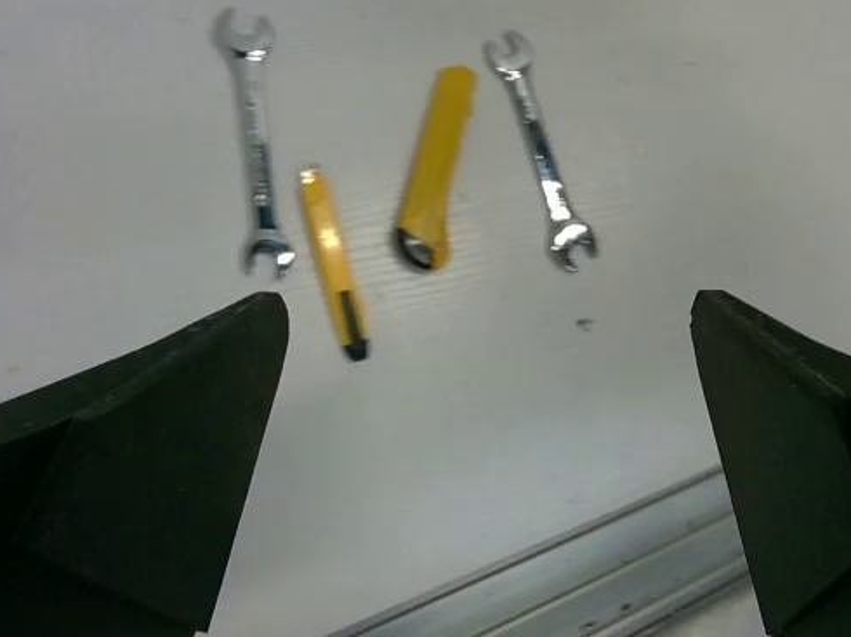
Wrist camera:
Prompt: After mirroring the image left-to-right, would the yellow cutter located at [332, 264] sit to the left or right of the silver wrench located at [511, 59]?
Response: right

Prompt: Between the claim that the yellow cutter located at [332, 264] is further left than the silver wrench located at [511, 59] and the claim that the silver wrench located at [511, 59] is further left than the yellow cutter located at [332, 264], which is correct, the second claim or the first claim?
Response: the first claim

